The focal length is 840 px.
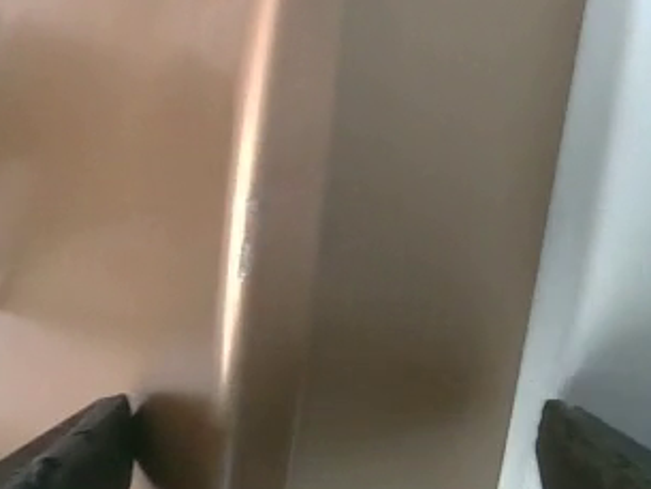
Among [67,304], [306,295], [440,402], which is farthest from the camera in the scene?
[67,304]

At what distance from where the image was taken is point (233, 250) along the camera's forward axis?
0.12 metres

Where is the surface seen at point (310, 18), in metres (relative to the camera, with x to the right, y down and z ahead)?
(-0.002, -0.029, 0.112)

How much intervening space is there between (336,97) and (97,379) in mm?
75

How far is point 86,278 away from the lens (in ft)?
0.53

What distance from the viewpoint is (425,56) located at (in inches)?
4.82

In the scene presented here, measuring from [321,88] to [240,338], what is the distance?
3.6cm

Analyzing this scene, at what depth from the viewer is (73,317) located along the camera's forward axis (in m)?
0.17

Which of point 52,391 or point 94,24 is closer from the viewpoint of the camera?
point 94,24

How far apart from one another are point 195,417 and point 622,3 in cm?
9.4

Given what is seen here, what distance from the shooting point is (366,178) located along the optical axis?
0.396 feet

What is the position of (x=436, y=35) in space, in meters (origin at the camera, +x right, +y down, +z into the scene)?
(0.016, -0.030, 0.123)

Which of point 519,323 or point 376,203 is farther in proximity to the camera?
point 519,323

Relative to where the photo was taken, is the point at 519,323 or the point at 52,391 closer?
the point at 519,323

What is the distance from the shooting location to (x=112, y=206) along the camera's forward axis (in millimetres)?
150

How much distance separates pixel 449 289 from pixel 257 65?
1.89 inches

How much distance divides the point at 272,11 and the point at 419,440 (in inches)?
2.86

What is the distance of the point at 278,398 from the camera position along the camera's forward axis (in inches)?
4.77

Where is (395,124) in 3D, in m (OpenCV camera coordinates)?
(0.010, -0.017, 0.122)

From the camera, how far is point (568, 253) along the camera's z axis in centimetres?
14.4

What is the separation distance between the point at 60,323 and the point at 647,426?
11.5 centimetres

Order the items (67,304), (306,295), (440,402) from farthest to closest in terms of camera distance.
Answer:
(67,304) → (440,402) → (306,295)

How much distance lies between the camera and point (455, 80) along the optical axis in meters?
0.13
